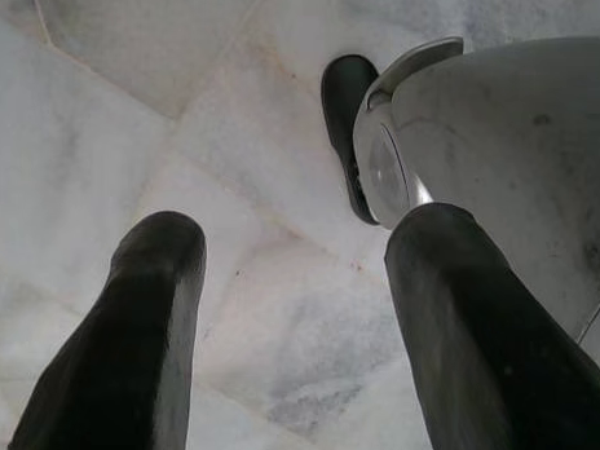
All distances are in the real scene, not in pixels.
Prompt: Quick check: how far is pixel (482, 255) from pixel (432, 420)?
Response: 1.1in

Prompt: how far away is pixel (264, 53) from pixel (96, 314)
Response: 20.5in

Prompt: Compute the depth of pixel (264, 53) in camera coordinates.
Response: 21.6in

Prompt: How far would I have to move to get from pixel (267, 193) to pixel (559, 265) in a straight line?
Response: 19.0in

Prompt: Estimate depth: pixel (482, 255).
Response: 3.3in

